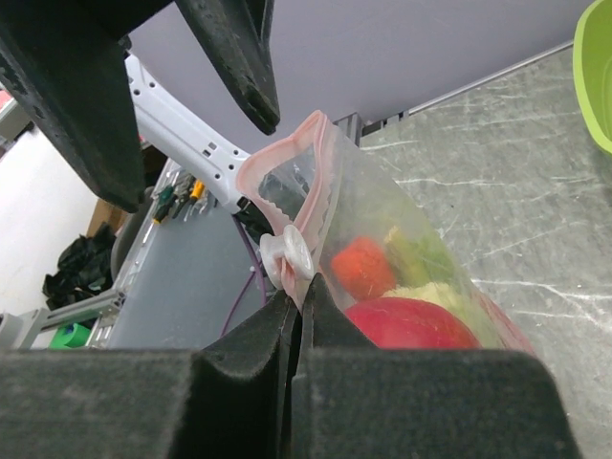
**please estimate depth for point x=287, y=76
A) 0.711 m
B) 0.377 m**
A

**Which has the lower depth value, point x=480, y=108 or point x=573, y=337?
A) point x=480, y=108
B) point x=573, y=337**
B

**Quick one: depth of point x=384, y=313?
A) 0.188 m
B) 0.128 m
C) 0.087 m
D) 0.276 m**
A

